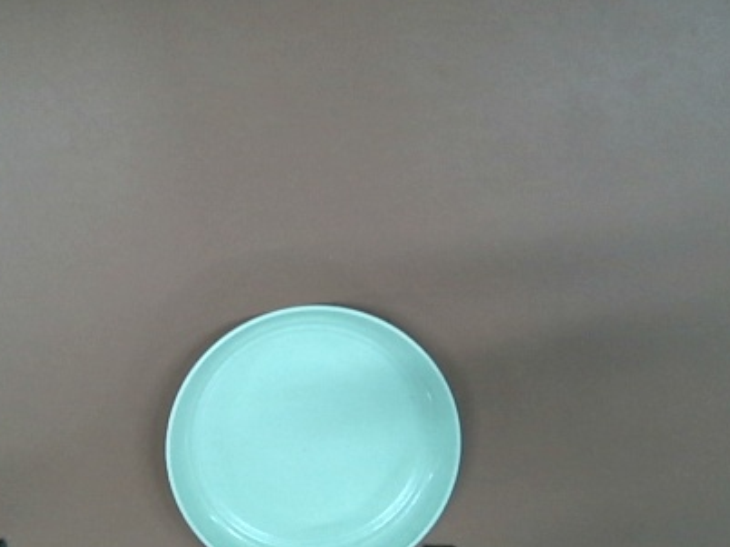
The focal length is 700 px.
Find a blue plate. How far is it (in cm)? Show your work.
Position in the image: (312, 433)
Opposite edges: (167, 446), (459, 446)
Apparent span = 459 - 167 = 292 px
Physical span ≈ 19.6 cm
Distance = focal length * physical span / apparent span = 700 * 19.6 / 292 = 47.0 cm
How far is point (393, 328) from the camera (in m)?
0.46
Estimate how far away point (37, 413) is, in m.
0.48
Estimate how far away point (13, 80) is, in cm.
44.9
